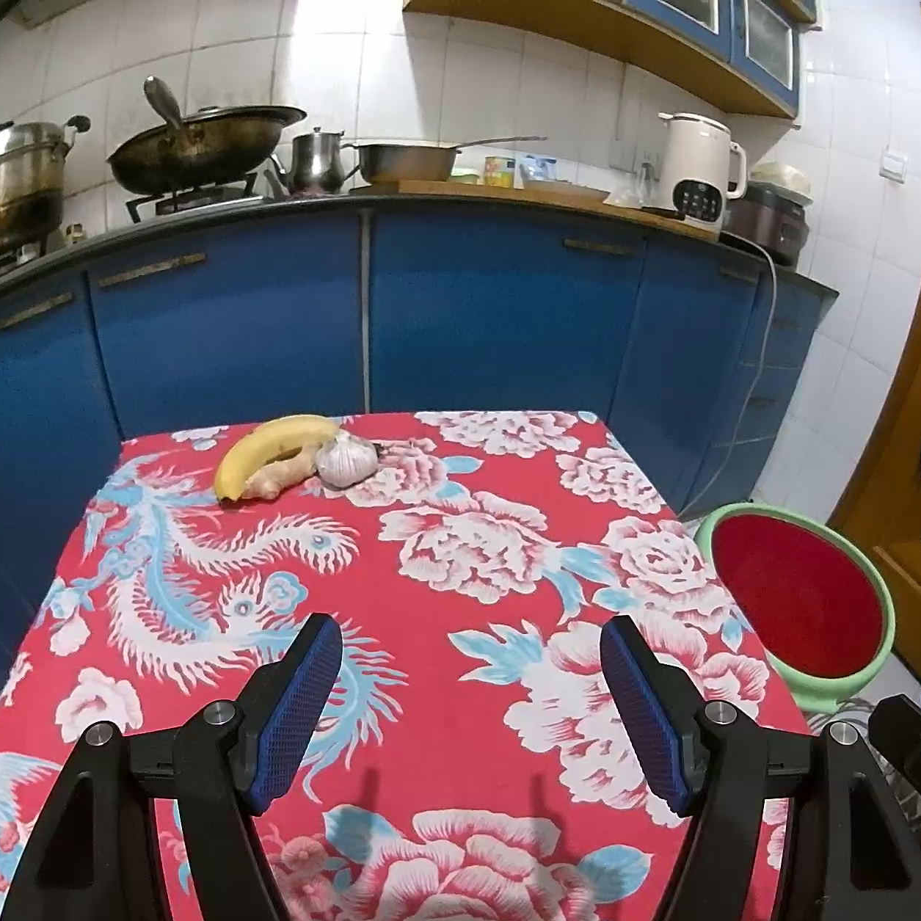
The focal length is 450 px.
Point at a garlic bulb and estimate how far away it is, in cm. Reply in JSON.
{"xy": [346, 461], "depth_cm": 36.6}
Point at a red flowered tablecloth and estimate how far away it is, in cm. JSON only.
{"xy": [456, 558], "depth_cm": 32.7}
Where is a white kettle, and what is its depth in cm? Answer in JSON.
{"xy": [699, 173], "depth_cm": 68.3}
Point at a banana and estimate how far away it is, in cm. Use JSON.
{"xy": [273, 452], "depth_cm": 38.9}
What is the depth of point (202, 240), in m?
0.407
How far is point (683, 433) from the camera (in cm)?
97.3
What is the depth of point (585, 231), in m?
0.591
